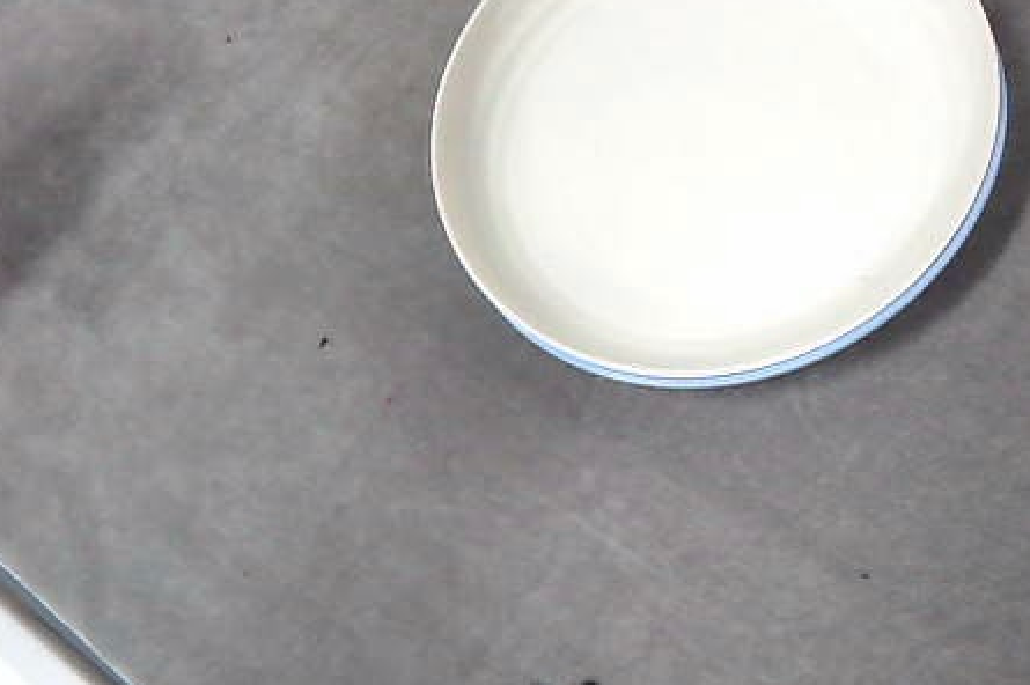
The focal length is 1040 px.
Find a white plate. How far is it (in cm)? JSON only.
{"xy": [714, 137], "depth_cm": 40.1}
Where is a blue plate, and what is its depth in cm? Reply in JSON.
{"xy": [968, 221], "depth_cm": 33.9}
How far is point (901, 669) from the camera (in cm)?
32.5
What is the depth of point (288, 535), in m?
0.404
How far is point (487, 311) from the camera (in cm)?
41.3
